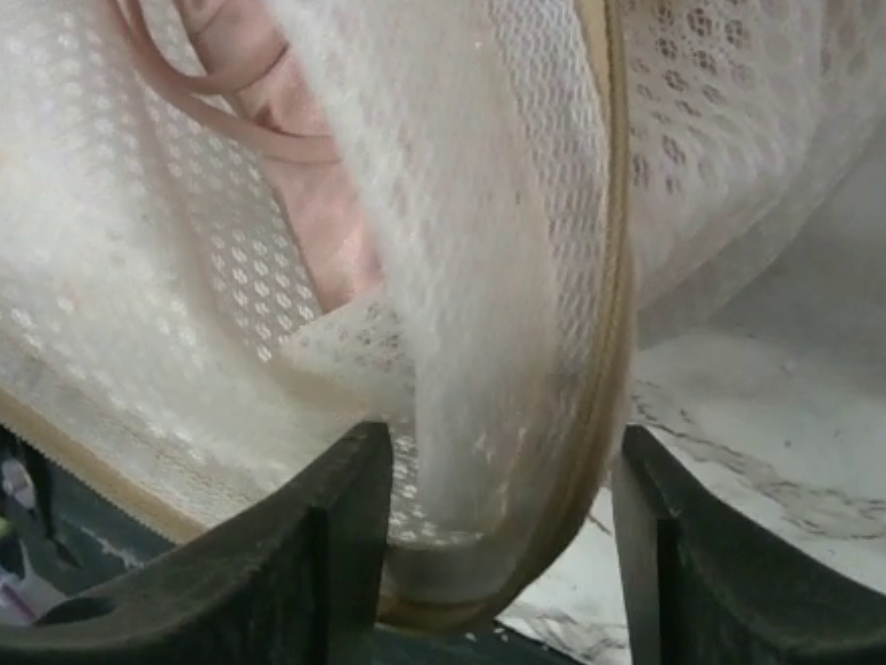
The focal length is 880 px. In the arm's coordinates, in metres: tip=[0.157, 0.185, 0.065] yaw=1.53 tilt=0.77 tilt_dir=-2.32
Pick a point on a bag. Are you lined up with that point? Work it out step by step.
Bag: at (516, 118)
Spot straight below the gripper: (646, 340)
Error right in the image ≈ 0.015 m (measured in the arm's xy plane; from this camera angle, the point appears left of the landing spot)
Error up in the image ≈ 0.057 m
Image right, in the arm's axes = (cos(yaw), sin(yaw)) = (cos(1.53), sin(1.53)) = (0.041, 0.999)
Image up, in the arm's axes = (-sin(yaw), cos(yaw)) = (-0.999, 0.041)
Move = error right · image right + error up · image up = 0.015 · (0.041, 0.999) + 0.057 · (-0.999, 0.041) = (-0.056, 0.017) m
Goal = tip + move = (0.157, 0.185) + (-0.056, 0.017) = (0.101, 0.202) m
Distance to move = √((-0.056)² + 0.017²) = 0.059 m
Lined up (within 0.02 m)? 0.059 ≥ 0.02, so no
